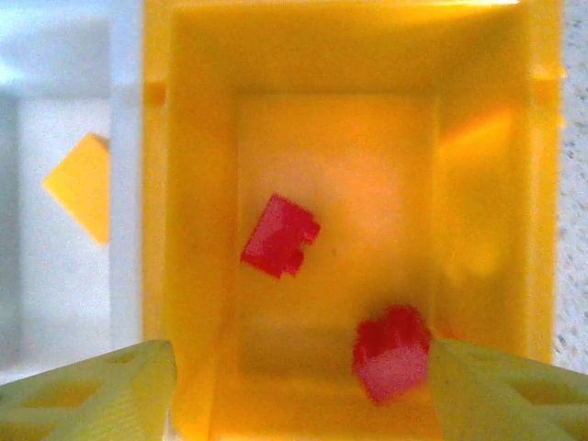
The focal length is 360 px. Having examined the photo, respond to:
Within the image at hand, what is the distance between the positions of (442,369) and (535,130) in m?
0.070

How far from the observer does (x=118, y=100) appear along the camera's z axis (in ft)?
0.351

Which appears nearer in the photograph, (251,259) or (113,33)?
(113,33)

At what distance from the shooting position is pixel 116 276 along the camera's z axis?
0.109m

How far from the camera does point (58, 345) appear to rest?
0.194 m

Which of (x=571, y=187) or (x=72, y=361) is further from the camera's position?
(x=72, y=361)

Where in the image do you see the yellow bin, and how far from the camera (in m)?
(479, 184), 0.132 m

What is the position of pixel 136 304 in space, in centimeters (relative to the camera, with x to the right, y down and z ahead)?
(-4.8, 2.4, 10.8)

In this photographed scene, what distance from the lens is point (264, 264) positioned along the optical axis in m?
0.147

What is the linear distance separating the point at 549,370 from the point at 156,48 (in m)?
0.126

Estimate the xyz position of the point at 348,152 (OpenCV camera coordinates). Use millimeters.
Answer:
(26, -35, 175)

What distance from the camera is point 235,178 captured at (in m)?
0.175

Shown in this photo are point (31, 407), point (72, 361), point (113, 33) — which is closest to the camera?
point (31, 407)

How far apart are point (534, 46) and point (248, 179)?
124mm

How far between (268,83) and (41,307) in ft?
0.555

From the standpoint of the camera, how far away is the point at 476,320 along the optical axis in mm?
135

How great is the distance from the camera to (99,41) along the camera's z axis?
0.406 ft

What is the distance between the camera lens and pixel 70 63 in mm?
144
